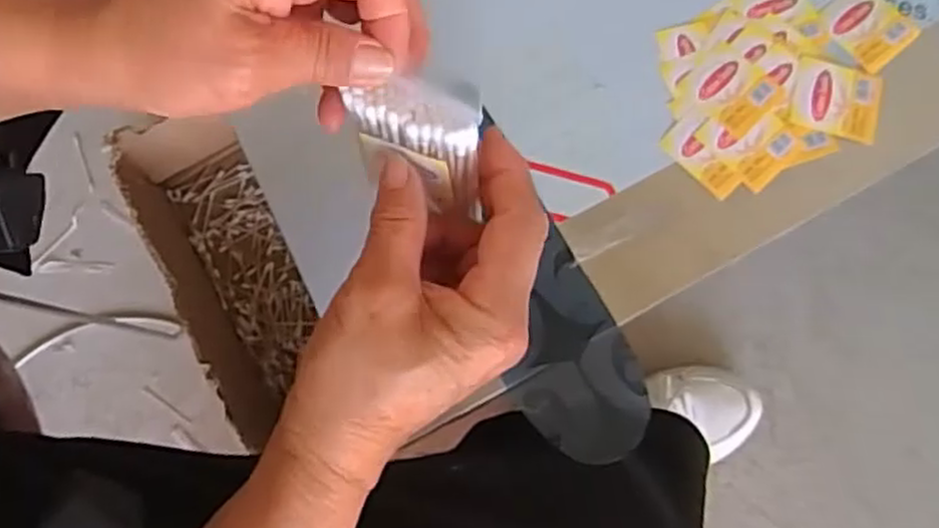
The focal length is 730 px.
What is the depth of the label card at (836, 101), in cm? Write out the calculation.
Opposite edges: (790, 89), (879, 112)
Actual size ≈ 4.8 cm
Size in the image = √((879 − 790)² + (112 − 89)²) = 92 px
Depth = focal length × actual size / size in the image = 730 × 4.8 / 92 = 38.1 cm
